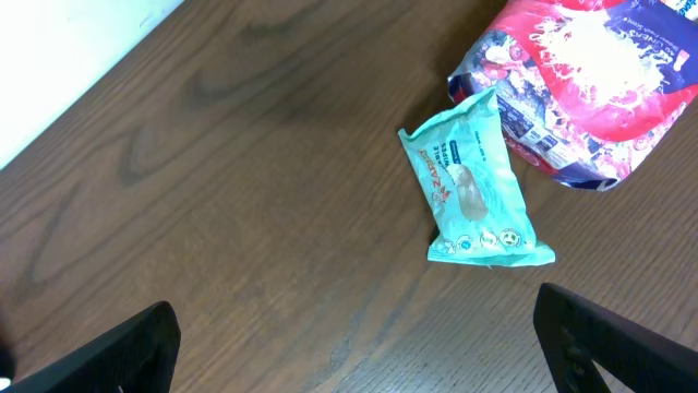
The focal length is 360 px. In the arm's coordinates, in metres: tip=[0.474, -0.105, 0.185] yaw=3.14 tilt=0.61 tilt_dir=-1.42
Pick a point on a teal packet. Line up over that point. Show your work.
Teal packet: at (454, 147)
Spot straight below the gripper: (372, 279)
Gap right in the picture ≈ 0.060 m
Gap up in the picture ≈ 0.094 m
Picture right, in the arm's axes = (cos(yaw), sin(yaw)) = (cos(3.14), sin(3.14)) = (-1.000, 0.002)
Picture up, in the arm's axes = (-sin(yaw), cos(yaw)) = (-0.002, -1.000)
Move = gap right × picture right + gap up × picture up = 0.060 × (-1.000, 0.002) + 0.094 × (-0.002, -1.000) = (-0.060, -0.094) m
New position = tip + move = (0.474, -0.105) + (-0.060, -0.094) = (0.414, -0.199) m
Distance to move = √((-0.060)² + (-0.094)²) = 0.112 m
Lined up to begin with (within 0.02 m)? 0.112 ≥ 0.02, so no
